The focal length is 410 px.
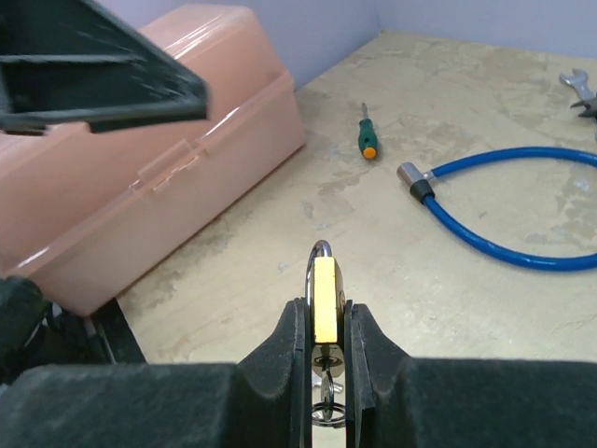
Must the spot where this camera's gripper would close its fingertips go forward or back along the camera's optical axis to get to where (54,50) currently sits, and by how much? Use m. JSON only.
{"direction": "forward", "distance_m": 0.031}

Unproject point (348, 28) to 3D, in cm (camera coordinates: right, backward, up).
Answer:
(10.4, -83.1, 40.3)

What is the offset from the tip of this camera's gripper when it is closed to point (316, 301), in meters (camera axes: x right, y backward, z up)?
(-0.006, 0.020, 0.004)

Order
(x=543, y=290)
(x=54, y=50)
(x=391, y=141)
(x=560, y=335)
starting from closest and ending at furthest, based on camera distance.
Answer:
(x=54, y=50) → (x=560, y=335) → (x=543, y=290) → (x=391, y=141)

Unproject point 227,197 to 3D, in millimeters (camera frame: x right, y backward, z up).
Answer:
(-98, -580, 37)

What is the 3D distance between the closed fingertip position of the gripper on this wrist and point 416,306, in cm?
26.1

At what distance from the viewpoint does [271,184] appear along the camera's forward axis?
1.976 feet

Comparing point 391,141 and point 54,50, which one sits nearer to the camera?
point 54,50

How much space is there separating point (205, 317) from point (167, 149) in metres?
0.202

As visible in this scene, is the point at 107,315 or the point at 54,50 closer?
the point at 54,50

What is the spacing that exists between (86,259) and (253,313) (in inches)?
8.21

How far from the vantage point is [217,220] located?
0.588 meters

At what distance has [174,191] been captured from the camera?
1.702 ft

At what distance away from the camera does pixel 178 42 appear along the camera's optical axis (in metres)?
0.487

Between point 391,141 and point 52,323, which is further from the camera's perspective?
point 391,141

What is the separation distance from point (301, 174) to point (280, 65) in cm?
14.9

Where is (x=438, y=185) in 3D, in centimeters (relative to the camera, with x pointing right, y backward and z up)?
(17.1, -47.9, 4.7)

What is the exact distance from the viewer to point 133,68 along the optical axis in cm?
18.7

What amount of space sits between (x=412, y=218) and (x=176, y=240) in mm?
313

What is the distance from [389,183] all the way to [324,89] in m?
0.319

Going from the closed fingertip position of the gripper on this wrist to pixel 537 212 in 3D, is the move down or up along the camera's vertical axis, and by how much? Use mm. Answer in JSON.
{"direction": "up", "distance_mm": 41}

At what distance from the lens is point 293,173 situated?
1.978ft

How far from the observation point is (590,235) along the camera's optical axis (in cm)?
36.1

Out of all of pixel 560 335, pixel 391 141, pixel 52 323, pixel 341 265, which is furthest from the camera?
pixel 391 141

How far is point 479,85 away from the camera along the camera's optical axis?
1.942 ft

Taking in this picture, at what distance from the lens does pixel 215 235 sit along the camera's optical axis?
0.568 m

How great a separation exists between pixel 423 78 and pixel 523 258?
40.3cm
